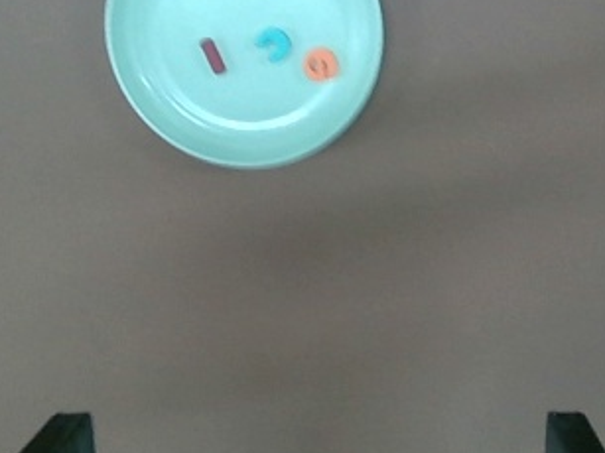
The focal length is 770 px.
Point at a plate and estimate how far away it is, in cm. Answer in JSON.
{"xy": [243, 12], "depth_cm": 56.2}
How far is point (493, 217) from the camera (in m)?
0.61
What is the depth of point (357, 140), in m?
0.59
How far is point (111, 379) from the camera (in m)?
0.64
